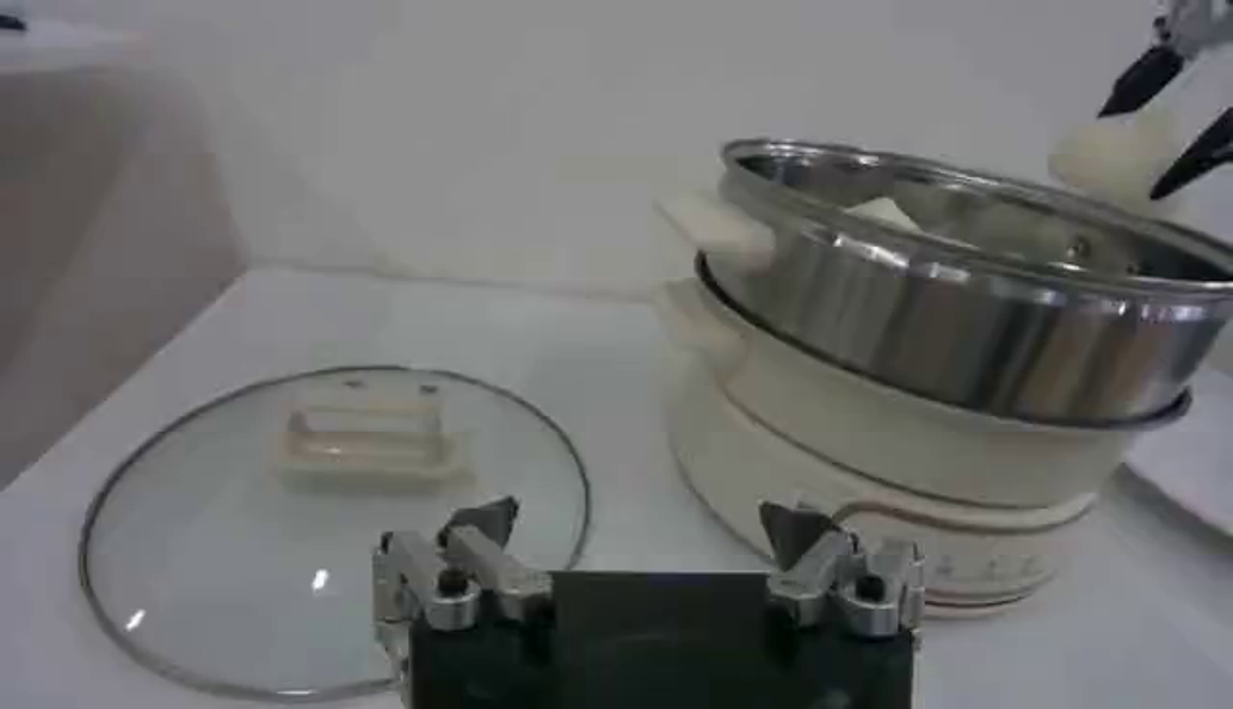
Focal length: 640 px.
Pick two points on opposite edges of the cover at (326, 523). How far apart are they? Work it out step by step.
Physical size ≈ 28.9 cm
Opposite edges: (128, 654), (519, 397)
Apparent size = sqrt((519 - 128)^2 + (654 - 397)^2) = 468 px
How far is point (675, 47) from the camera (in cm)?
59.7
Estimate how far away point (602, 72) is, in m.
0.604
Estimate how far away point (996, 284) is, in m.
0.280
